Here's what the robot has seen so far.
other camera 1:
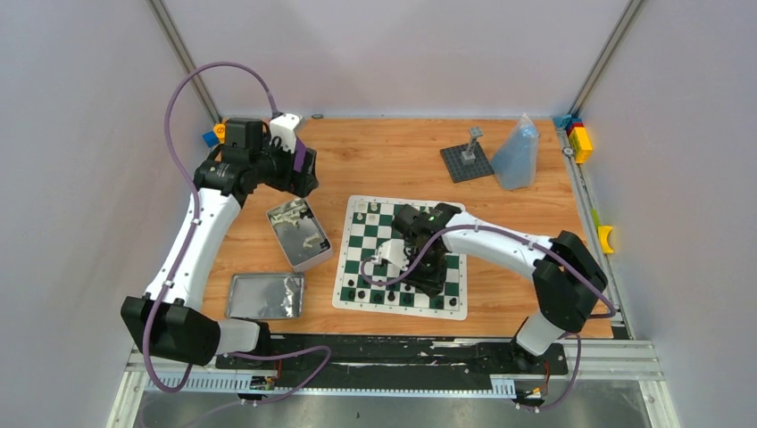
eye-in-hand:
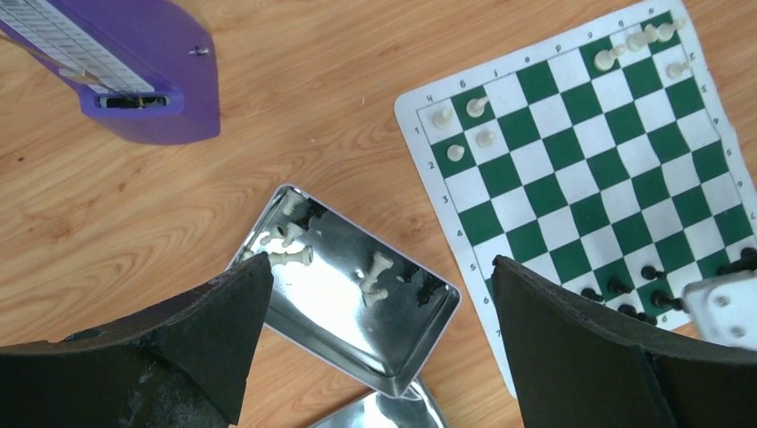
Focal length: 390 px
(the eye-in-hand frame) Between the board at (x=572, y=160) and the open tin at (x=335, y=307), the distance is 285 millimeters.
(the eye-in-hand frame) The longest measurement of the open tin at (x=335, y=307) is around 204 millimeters.
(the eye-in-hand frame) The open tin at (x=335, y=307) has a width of 121 millimeters.
